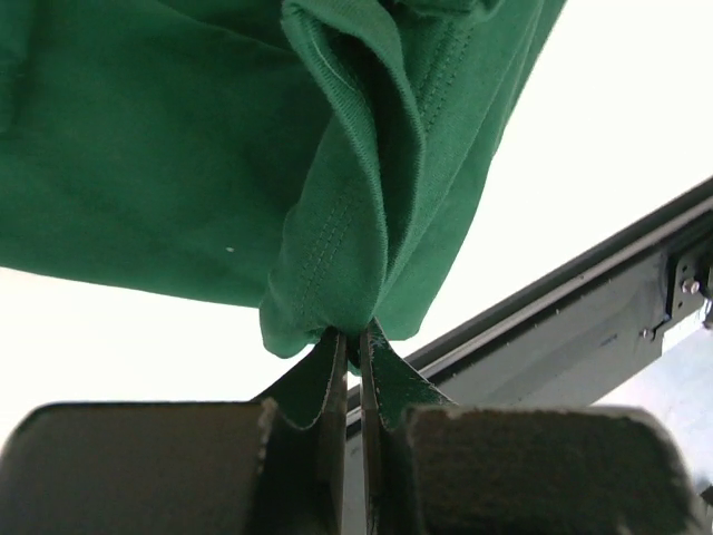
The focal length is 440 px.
The distance between the lens and the spot at <134, 358> is 20.7 cm.
Comparing the spot at <497, 169> with the spot at <227, 315>, the object at greater depth is the spot at <497, 169>.
The spot at <664, 338> appears at a camera distance of 41.5 cm.
Measured from the camera, the spot at <111, 357> is 20.2 cm away.
The camera sees the spot at <221, 291> at a depth of 20.3 cm.
In camera coordinates, the spot at <9, 343> has a depth of 18.2 cm.
Taking depth into account, the spot at <497, 169> and the spot at <134, 358> are 21.6 cm apart.
